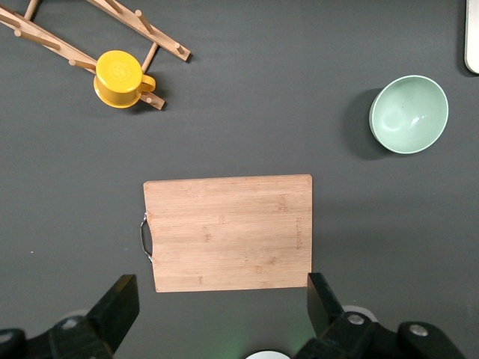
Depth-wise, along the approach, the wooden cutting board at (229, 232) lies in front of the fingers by 41.8 centimeters.
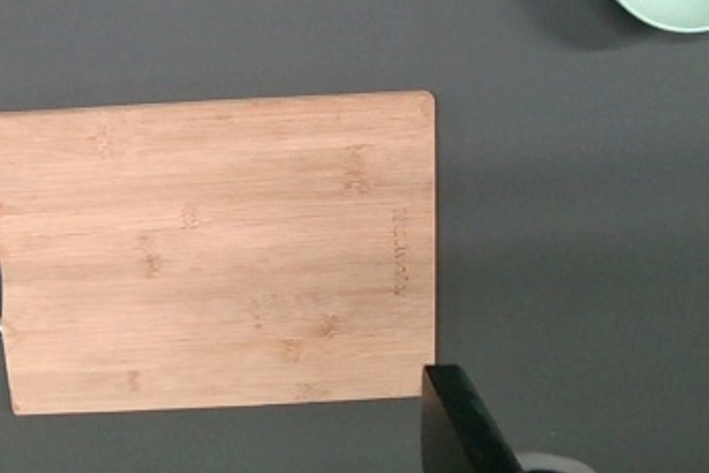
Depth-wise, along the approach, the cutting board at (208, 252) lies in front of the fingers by 41.7 centimeters.
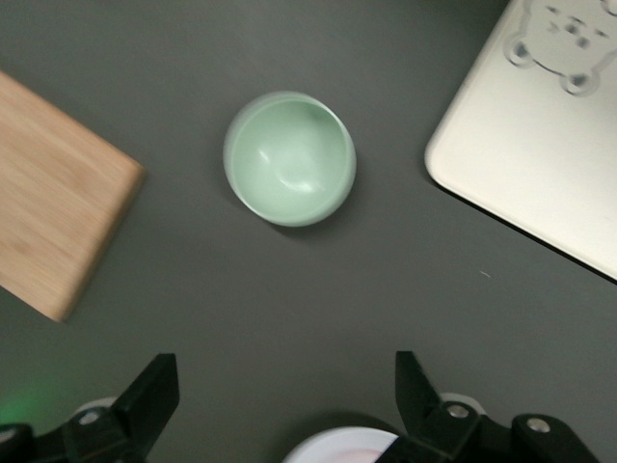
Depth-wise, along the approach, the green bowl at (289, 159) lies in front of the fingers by 29.6 centimeters.
